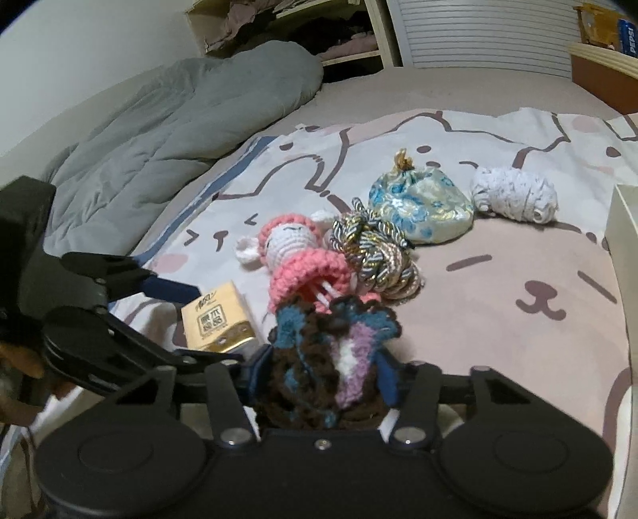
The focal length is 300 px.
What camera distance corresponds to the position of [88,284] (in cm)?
14.9

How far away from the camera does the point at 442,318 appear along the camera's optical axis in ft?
0.56

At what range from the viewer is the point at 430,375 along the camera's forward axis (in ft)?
0.27

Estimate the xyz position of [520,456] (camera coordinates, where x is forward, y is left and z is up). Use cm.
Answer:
(4.1, -3.9, -3.6)

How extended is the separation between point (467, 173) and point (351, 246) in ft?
0.57

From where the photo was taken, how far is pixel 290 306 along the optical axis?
13.9 cm

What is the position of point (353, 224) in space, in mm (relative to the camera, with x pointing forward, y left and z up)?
(214, -21, 37)

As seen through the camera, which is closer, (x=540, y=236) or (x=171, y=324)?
(x=540, y=236)

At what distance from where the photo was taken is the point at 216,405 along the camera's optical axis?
66mm

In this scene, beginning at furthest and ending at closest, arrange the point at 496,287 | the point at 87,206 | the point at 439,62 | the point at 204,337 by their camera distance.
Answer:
the point at 439,62, the point at 87,206, the point at 204,337, the point at 496,287

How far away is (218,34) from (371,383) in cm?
148.2

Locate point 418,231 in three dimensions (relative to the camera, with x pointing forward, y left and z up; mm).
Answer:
(213, -70, 33)

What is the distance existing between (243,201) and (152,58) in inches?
43.35

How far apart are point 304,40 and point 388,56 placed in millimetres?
473

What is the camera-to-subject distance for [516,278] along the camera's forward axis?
0.556 feet

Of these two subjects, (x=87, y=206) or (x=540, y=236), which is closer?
(x=540, y=236)

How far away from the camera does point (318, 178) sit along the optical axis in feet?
1.21

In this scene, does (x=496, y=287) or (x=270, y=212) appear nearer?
(x=496, y=287)

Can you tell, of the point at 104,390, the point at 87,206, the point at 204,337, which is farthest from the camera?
the point at 87,206

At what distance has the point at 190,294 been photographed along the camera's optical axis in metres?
0.24

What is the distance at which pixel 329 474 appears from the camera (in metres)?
0.04

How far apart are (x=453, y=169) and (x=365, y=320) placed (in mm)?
246

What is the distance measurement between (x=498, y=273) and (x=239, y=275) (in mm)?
220
